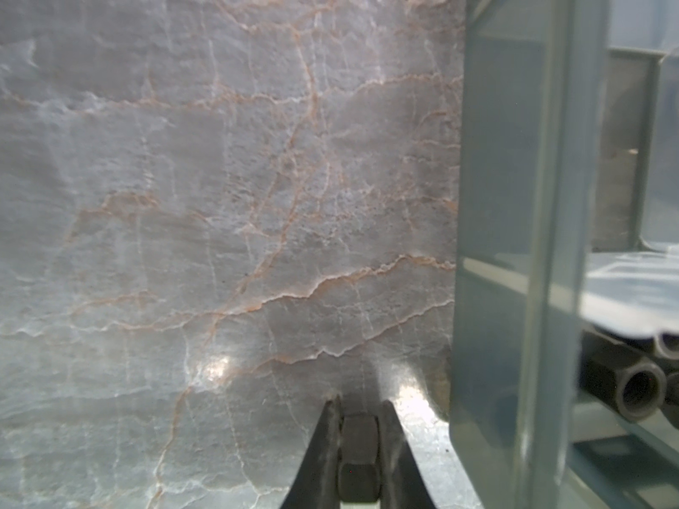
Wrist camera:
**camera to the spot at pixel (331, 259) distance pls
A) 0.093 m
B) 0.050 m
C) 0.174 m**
A) 0.093 m

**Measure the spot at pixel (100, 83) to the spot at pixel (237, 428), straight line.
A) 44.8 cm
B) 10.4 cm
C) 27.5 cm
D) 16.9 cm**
B) 10.4 cm

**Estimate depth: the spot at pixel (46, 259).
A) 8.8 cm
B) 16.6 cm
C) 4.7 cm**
A) 8.8 cm

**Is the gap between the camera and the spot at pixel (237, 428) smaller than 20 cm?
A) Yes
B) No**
A) Yes

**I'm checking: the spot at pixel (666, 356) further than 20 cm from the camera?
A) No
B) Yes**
A) No

